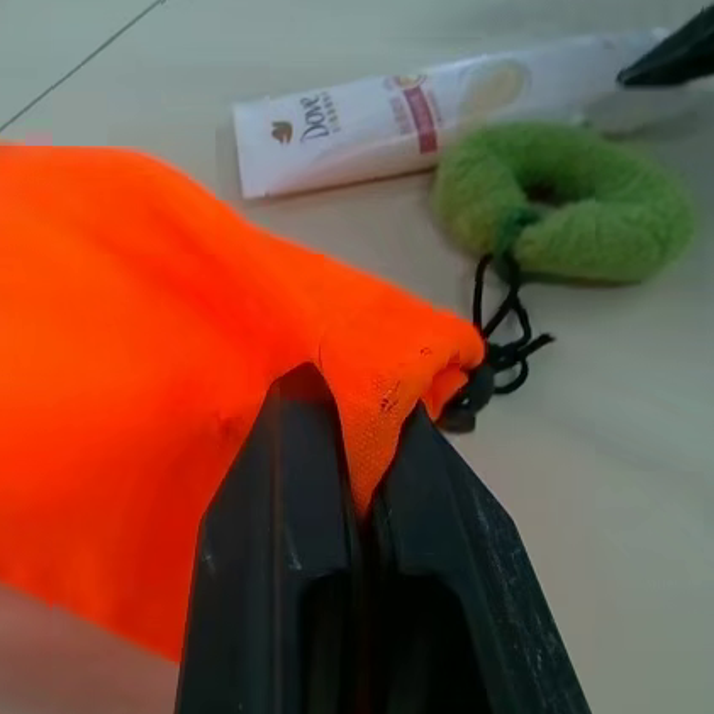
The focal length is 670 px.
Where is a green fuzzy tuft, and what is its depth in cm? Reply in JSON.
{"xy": [611, 221], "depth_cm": 18.6}
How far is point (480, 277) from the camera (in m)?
0.199
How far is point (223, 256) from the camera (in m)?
0.131
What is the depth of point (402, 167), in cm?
23.5
